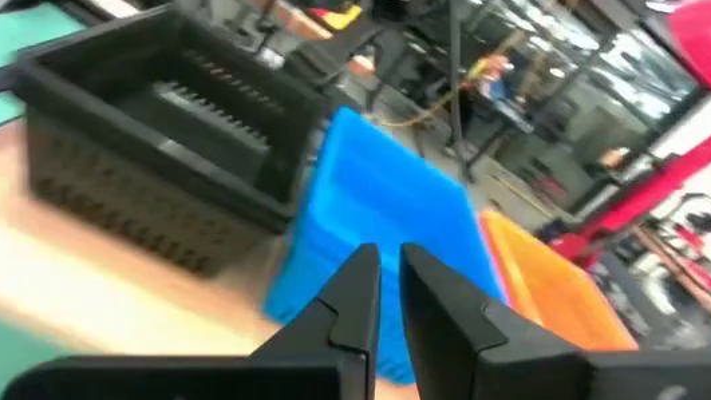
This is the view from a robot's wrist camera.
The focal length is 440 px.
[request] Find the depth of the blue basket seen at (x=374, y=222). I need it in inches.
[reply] I'd estimate 12.4 inches.
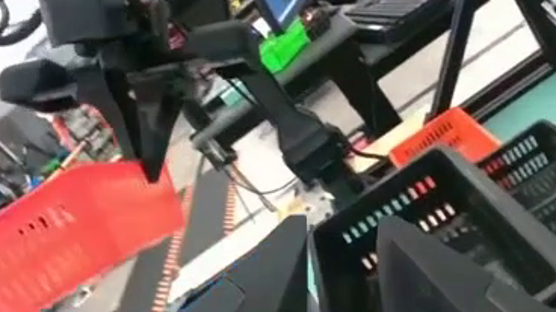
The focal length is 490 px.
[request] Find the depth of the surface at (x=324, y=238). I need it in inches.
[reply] I'd estimate 13.4 inches.
